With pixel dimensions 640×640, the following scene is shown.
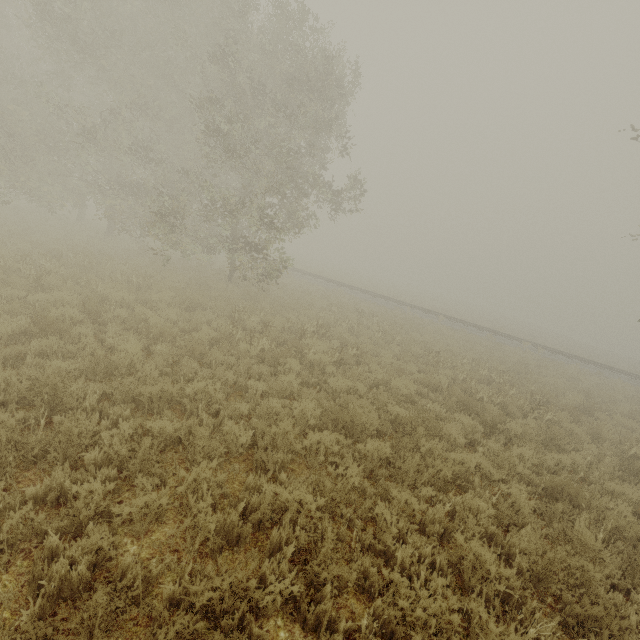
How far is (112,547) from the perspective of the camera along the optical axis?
120 inches

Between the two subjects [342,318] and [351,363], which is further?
[342,318]

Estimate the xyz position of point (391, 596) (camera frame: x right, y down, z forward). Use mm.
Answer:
(775, 2997, 3469)

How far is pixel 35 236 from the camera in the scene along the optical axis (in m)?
14.9

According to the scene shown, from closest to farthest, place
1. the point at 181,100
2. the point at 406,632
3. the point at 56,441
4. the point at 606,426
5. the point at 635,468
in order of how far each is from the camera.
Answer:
the point at 406,632 < the point at 56,441 < the point at 635,468 < the point at 606,426 < the point at 181,100

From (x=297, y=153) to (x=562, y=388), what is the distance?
16.3 metres

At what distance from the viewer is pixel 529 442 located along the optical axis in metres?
7.91

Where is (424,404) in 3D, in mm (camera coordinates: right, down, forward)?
(2857, 2311, 8750)

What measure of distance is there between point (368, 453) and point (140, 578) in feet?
12.0

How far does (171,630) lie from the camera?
7.68ft

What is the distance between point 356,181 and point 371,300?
11255 mm

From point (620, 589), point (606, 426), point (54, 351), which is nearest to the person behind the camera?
point (620, 589)

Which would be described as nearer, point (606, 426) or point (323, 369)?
point (323, 369)

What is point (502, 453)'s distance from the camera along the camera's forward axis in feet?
22.9

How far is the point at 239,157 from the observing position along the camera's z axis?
1161 centimetres

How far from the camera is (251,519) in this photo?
12.7 ft

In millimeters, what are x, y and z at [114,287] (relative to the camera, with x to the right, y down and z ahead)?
(-6482, -1025, 10094)

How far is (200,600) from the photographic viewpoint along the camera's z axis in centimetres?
270

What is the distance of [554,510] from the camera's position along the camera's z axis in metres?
5.66

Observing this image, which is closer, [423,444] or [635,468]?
[423,444]

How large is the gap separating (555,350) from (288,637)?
2996cm

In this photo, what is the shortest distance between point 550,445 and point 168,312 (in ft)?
37.5

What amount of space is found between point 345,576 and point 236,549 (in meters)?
1.30
